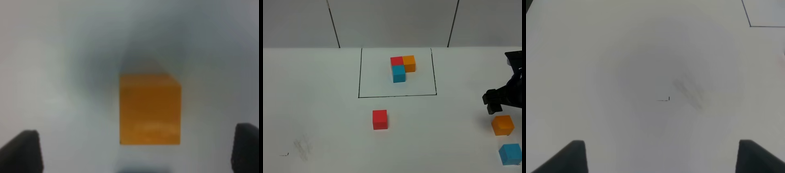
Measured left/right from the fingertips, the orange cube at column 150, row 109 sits 0.6 inches right.
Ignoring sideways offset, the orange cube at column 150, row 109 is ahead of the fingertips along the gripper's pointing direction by 2.3 inches.
